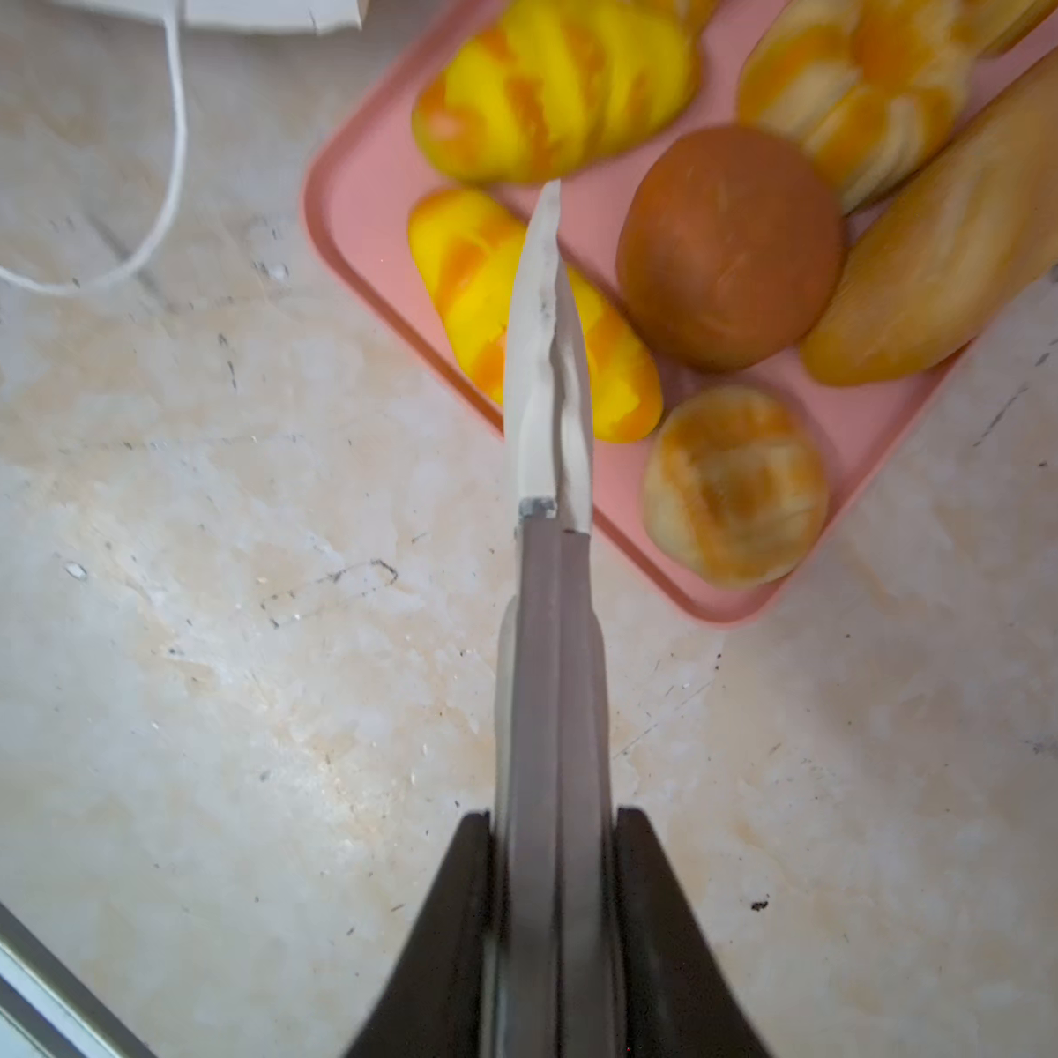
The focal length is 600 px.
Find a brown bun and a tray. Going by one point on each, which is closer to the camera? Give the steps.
Brown bun: pixel (728, 258), depth ~ 22.9 cm
Tray: pixel (369, 174), depth ~ 25.4 cm
Compare the depths: 22.9 < 25.4
Closer to the camera: brown bun
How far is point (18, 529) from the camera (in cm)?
24.0
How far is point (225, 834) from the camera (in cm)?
25.3
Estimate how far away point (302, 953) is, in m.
0.26
